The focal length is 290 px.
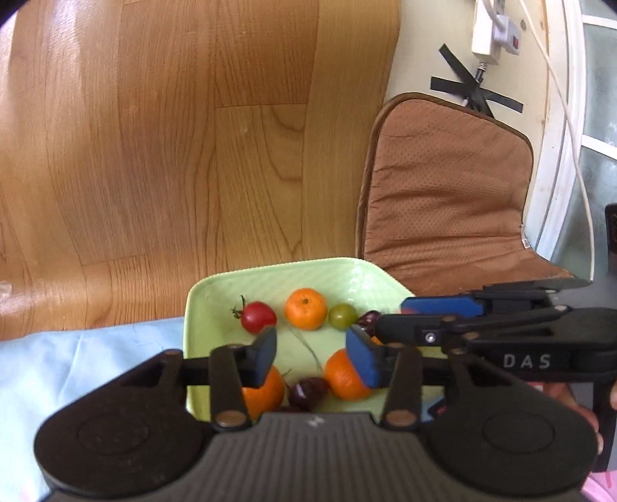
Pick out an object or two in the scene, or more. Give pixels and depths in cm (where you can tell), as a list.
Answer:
- dark cherry (307,390): 17.2 cm
- pale green bowl (201,309): 21.9 cm
- light blue tablecloth (77,367)
- wooden board (174,155): 23.2 cm
- brown cushion (444,193): 35.0 cm
- red tomato (257,317): 24.2 cm

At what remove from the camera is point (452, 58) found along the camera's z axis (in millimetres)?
275

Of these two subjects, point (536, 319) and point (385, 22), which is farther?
point (385, 22)

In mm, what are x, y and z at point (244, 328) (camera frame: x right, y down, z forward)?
(-64, 56, 249)

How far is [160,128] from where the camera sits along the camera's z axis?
0.694ft

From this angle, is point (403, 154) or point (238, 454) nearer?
point (238, 454)

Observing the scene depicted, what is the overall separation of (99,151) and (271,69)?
0.178 meters

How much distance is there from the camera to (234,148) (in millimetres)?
253

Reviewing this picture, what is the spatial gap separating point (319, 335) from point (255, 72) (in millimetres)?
246

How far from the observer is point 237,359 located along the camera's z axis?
100 millimetres

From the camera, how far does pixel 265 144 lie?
26.3 centimetres

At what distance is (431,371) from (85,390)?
25.4 cm

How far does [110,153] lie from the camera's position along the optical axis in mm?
203

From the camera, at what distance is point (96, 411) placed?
0.049m

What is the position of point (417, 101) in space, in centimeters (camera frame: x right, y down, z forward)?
(12.0, -19.4, 28.5)

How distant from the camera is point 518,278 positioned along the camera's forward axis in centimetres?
33.3

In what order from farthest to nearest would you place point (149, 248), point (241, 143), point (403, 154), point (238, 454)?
point (403, 154)
point (149, 248)
point (241, 143)
point (238, 454)
